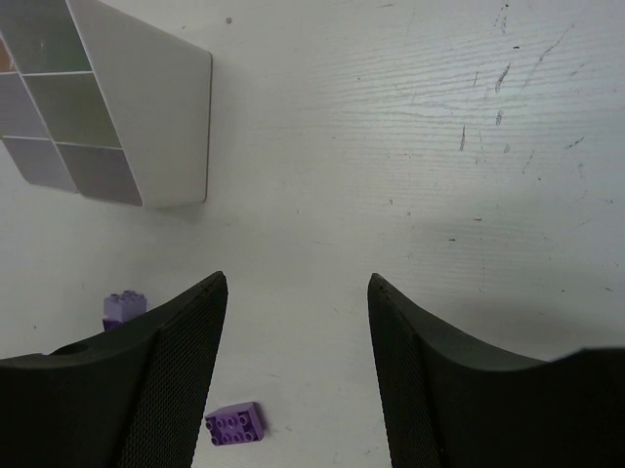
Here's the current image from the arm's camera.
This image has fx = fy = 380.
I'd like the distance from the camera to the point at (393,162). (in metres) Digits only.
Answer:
0.282
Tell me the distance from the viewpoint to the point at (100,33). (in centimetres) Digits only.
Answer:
25.3
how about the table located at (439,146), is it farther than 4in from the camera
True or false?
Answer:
true
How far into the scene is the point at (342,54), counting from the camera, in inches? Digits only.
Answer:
11.4
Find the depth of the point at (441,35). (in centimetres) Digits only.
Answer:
25.5
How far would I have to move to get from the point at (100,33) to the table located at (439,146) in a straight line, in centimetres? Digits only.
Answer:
24.3
